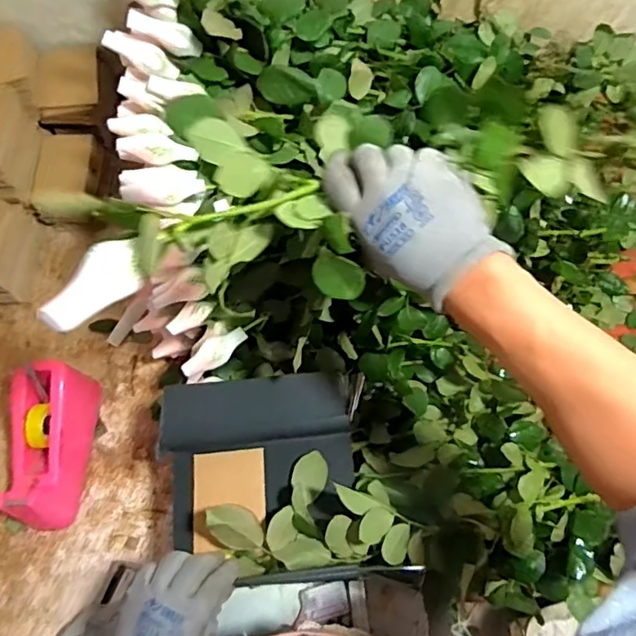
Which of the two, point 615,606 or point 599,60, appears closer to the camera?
point 615,606

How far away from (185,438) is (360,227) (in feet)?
1.177

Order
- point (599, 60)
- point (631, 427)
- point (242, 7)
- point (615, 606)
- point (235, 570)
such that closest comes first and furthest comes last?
1. point (615, 606)
2. point (631, 427)
3. point (235, 570)
4. point (242, 7)
5. point (599, 60)

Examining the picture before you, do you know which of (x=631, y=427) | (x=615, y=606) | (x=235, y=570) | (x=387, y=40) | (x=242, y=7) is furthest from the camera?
(x=387, y=40)

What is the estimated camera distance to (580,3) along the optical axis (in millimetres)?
918

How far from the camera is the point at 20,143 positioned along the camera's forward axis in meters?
0.856

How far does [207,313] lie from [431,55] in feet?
1.461

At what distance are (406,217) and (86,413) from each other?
1.885ft

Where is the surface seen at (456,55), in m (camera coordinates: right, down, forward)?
(0.181, -0.342, 0.686)

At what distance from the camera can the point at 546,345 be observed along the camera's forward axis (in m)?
0.350

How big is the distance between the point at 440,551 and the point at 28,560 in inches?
20.12

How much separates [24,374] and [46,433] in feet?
0.280

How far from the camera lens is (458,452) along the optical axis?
0.636m

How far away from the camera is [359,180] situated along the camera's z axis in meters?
0.384

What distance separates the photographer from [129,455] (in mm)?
770

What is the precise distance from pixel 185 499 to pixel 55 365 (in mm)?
256

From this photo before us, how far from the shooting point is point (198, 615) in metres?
0.491

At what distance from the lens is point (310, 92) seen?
61.3 cm

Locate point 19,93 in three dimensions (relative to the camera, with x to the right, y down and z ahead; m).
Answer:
(-0.449, -0.340, 0.848)

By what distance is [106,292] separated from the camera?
0.344m

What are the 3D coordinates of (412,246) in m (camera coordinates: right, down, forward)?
(0.067, -0.050, 0.374)

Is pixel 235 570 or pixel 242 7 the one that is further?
pixel 242 7

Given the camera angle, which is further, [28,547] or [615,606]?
[28,547]
